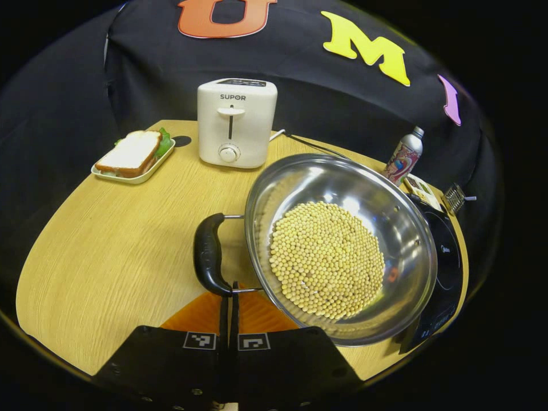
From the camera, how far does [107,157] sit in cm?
20.1

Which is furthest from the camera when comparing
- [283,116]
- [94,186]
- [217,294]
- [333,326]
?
[283,116]

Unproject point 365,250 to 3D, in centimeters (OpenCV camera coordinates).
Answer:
(13.3, 7.1, 23.1)

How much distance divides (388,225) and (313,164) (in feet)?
0.548

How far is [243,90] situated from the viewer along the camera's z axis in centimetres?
19.7

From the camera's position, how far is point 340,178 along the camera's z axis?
270 millimetres

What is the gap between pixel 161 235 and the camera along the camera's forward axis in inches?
7.22

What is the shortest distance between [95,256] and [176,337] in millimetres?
186

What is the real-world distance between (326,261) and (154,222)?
0.220 metres

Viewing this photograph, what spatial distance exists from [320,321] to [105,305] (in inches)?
9.07

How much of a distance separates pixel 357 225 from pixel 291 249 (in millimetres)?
121

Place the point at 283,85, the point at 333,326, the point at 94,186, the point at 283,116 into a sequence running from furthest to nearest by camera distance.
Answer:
the point at 283,116 > the point at 283,85 > the point at 94,186 > the point at 333,326

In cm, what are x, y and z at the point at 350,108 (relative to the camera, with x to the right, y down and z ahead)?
(26.3, -34.5, 47.3)

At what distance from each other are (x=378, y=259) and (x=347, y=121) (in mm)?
493

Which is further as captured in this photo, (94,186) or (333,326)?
(94,186)

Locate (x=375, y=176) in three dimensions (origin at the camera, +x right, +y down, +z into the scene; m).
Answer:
(0.167, -0.052, 0.262)

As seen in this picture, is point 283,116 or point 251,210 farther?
point 283,116

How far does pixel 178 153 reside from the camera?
30.1cm

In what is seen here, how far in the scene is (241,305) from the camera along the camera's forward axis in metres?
0.106

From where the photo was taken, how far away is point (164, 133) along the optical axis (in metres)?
0.286

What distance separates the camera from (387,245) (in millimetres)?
243

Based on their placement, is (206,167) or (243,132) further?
(206,167)

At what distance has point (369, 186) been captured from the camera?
268 millimetres
